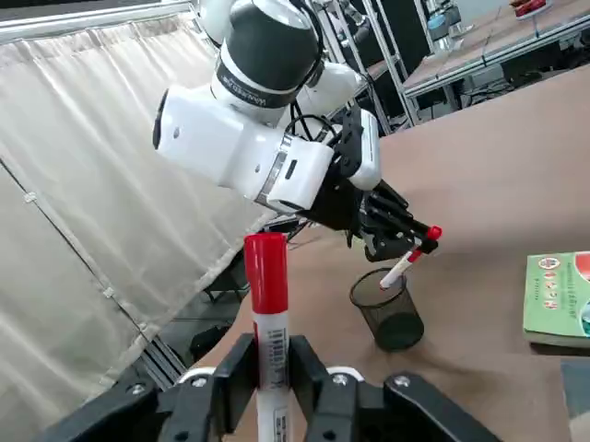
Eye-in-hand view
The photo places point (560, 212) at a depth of 63.9 cm.
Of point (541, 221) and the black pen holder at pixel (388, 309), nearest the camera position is the black pen holder at pixel (388, 309).
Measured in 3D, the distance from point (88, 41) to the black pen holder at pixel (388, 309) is 150.9 cm.
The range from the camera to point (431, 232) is 41.8 cm.
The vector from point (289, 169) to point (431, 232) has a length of 18.2 cm.
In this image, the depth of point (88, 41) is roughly 136.8 cm.
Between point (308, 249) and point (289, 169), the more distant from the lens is point (308, 249).
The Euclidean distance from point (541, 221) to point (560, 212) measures 3.6 cm.
